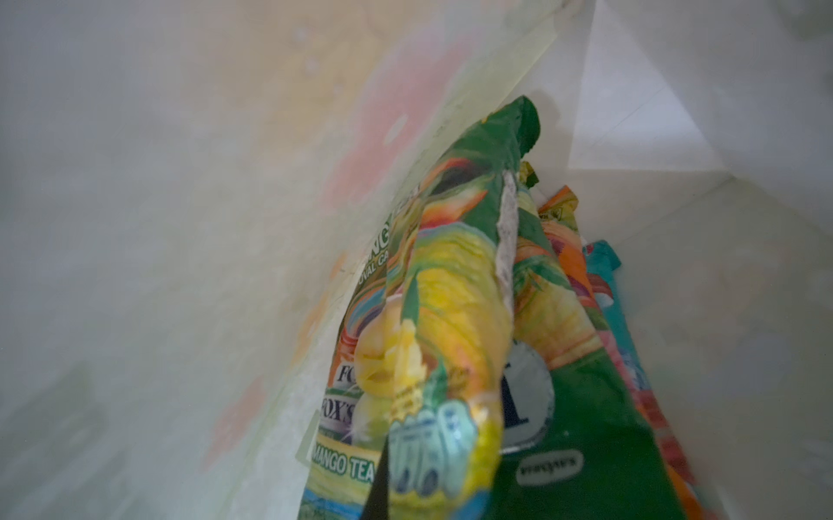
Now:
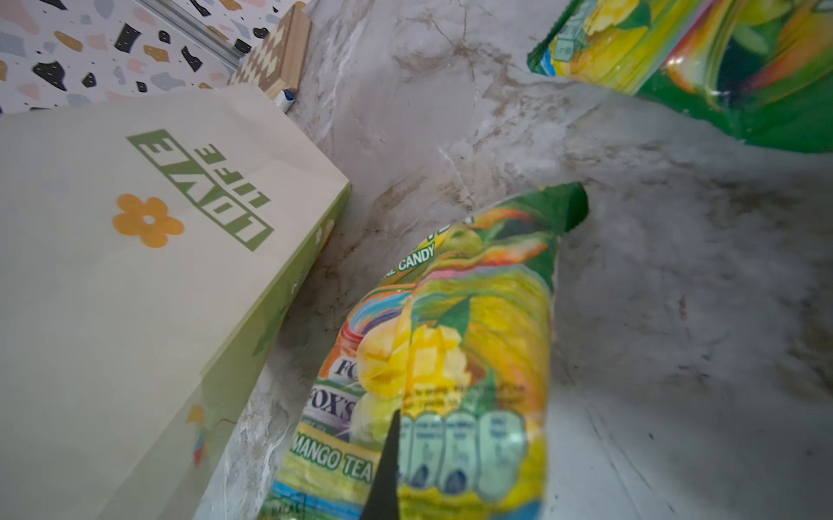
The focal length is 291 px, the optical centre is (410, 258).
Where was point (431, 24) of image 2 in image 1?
out of view
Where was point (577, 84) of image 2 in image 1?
out of view
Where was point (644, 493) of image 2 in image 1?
out of view
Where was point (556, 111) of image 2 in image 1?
out of view
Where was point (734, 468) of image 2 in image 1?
out of view
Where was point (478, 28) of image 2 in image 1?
out of view
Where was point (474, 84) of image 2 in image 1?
out of view
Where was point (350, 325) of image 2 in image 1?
moved
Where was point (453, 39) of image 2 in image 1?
out of view
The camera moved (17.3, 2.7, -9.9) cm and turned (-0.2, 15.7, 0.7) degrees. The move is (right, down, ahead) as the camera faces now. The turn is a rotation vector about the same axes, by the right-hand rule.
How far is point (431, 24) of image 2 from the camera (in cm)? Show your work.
In image 1: out of view, so can't triangulate
Depth by eye ≈ 26.1 cm
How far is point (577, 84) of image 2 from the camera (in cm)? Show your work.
In image 1: out of view, so can't triangulate
Depth by eye ≈ 16.4 cm
